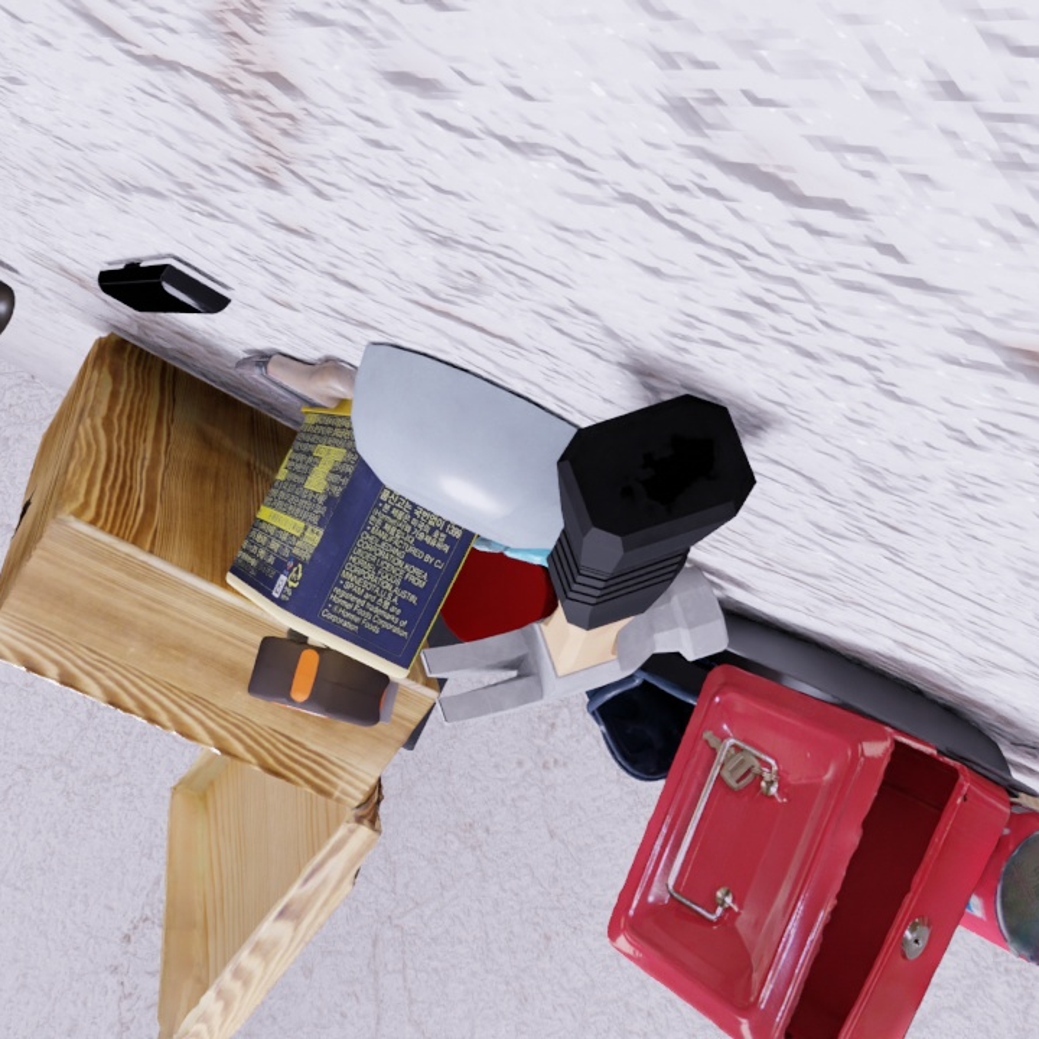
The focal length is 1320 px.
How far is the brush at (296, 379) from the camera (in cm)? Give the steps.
Opposite edges: (235, 368), (354, 382)
Actual span parallel to the image plane ≈ 5.3 cm
Span in pixels = sqrt((354 - 235)^2 + (382 - 368)^2) = 120 px
Distance from the camera = focal length * actual span / span in pixels = 1320 * 5.3 / 120 = 58.3 cm
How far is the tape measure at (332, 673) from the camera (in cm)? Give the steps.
Opposite edges: (255, 659), (395, 699)
Actual span parallel to the image plane ≈ 6.9 cm
Span in pixels = sqrt((395 - 255)^2 + (699 - 659)^2) = 146 px
Distance from the camera = focal length * actual span / span in pixels = 1320 * 6.9 / 146 = 62.4 cm
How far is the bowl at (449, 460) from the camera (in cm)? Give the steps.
Opposite edges: (351, 398), (559, 497)
Actual span parallel to the image plane ≈ 8.1 cm
Span in pixels = sqrt((559 - 351)^2 + (497 - 398)^2) = 230 px
Distance from the camera = focal length * actual span / span in pixels = 1320 * 8.1 / 230 = 46.5 cm
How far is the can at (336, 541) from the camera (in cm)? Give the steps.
Opposite edges: (347, 405), (253, 603)
Actual span parallel to the image plane ≈ 10.3 cm
Span in pixels = sqrt((347 - 253)^2 + (603 - 405)^2) = 219 px
Distance from the camera = focal length * actual span / span in pixels = 1320 * 10.3 / 219 = 62.1 cm
